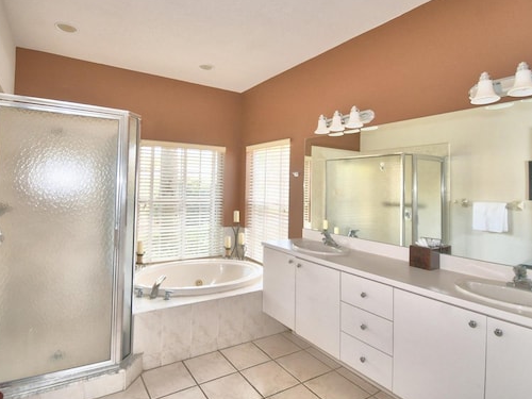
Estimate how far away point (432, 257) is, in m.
1.918
